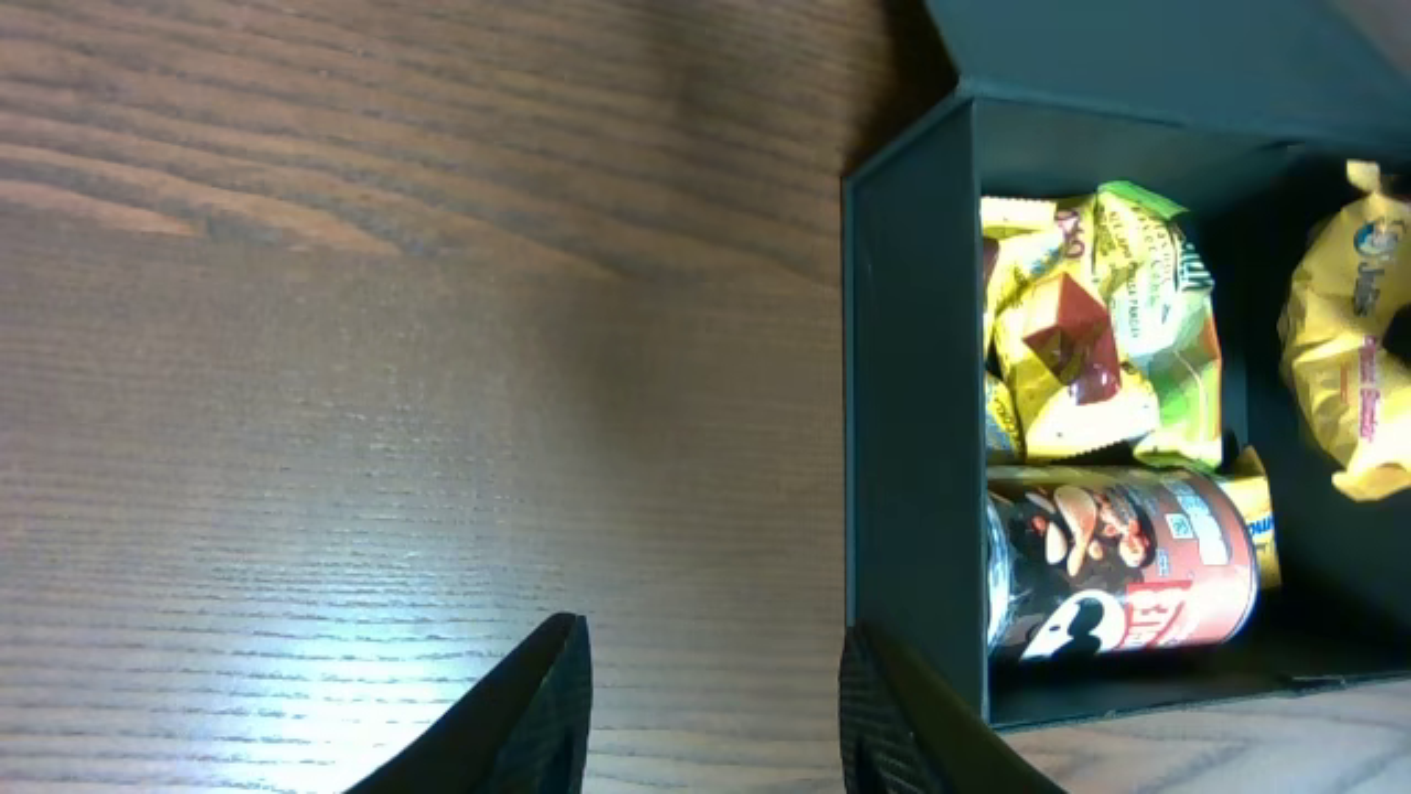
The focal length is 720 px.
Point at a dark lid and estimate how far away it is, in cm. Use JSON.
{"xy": [1271, 67], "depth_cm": 25.0}
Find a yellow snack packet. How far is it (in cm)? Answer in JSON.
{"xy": [1350, 378], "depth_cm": 22.8}
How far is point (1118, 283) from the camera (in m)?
0.27
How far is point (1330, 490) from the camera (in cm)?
28.3
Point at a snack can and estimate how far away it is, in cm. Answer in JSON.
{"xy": [1125, 570], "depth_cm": 21.8}
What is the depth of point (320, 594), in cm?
22.8
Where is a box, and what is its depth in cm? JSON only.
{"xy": [1213, 100], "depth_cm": 23.0}
